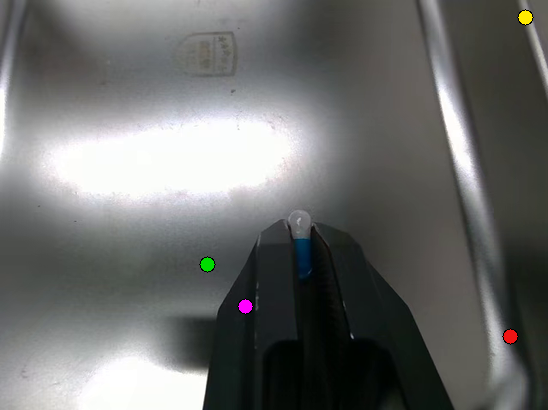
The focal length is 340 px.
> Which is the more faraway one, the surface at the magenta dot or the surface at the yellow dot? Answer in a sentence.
I'd go with the surface at the yellow dot.
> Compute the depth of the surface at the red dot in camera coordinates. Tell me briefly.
Approximately 3.7 in.
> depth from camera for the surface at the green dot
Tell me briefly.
Roughly 4.0 in.
